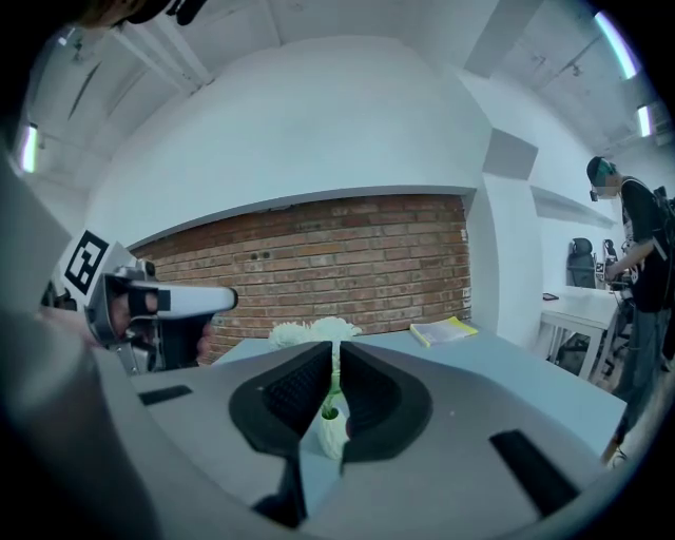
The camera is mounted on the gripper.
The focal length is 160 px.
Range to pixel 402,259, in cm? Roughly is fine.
73
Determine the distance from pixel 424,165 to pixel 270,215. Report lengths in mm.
780
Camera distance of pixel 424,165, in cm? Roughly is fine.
59
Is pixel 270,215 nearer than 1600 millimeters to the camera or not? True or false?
True.
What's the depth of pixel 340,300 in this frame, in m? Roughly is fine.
0.75
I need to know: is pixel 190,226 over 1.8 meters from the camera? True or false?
False.
